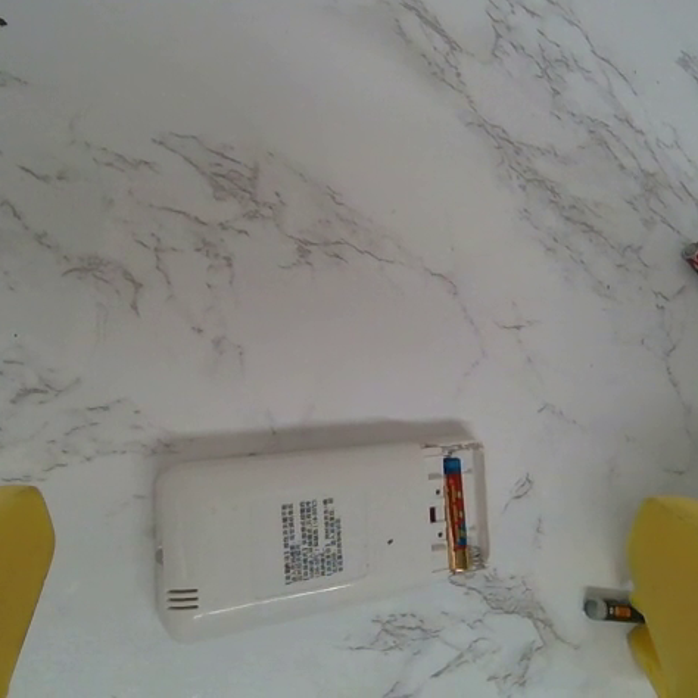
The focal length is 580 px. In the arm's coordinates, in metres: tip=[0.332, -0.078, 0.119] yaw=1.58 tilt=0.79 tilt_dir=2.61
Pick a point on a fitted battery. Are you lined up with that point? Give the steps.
Fitted battery: at (455, 514)
Going straight down, the gripper lands at: (202, 473)
Error right in the image ≈ 0.097 m
Error up in the image ≈ -0.019 m
Image right, in the arm's axes = (cos(yaw), sin(yaw)) = (cos(1.58), sin(1.58)) = (-0.009, 1.000)
Image up, in the arm's axes = (-sin(yaw), cos(yaw)) = (-1.000, -0.009)
Move = error right * image right + error up * image up = 0.097 * (-0.009, 1.000) + (-0.019) * (-1.000, -0.009) = (0.018, 0.097) m
Goal = tip + move = (0.332, -0.078) + (0.018, 0.097) = (0.350, 0.019) m
Length of the move = sqrt(0.018^2 + 0.097^2) = 0.099 m
Lined up (within 0.02 m)? 0.099 >= 0.02, so no
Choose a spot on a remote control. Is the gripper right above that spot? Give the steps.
Remote control: at (321, 529)
Going straight down, the gripper lands at: (202, 473)
Error right in the image ≈ 0.040 m
Error up in the image ≈ -0.019 m
Image right, in the arm's axes = (cos(yaw), sin(yaw)) = (cos(1.58), sin(1.58)) = (-0.009, 1.000)
Image up, in the arm's axes = (-sin(yaw), cos(yaw)) = (-1.000, -0.009)
Move = error right * image right + error up * image up = 0.040 * (-0.009, 1.000) + (-0.019) * (-1.000, -0.009) = (0.019, 0.040) m
Goal = tip + move = (0.332, -0.078) + (0.019, 0.040) = (0.351, -0.038) m
Length of the move = sqrt(0.019^2 + 0.040^2) = 0.044 m
Lined up (within 0.02 m)? 0.044 >= 0.02, so no
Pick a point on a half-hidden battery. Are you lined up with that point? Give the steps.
Half-hidden battery: at (610, 608)
Going straight down, the gripper lands at: (202, 473)
Error right in the image ≈ 0.188 m
Error up in the image ≈ -0.067 m
Image right, in the arm's axes = (cos(yaw), sin(yaw)) = (cos(1.58), sin(1.58)) = (-0.009, 1.000)
Image up, in the arm's axes = (-sin(yaw), cos(yaw)) = (-1.000, -0.009)
Move = error right * image right + error up * image up = 0.188 * (-0.009, 1.000) + (-0.067) * (-1.000, -0.009) = (0.065, 0.189) m
Goal = tip + move = (0.332, -0.078) + (0.065, 0.189) = (0.397, 0.111) m
Length of the move = sqrt(0.065^2 + 0.189^2) = 0.200 m
Lined up (within 0.02 m)? 0.200 >= 0.02, so no
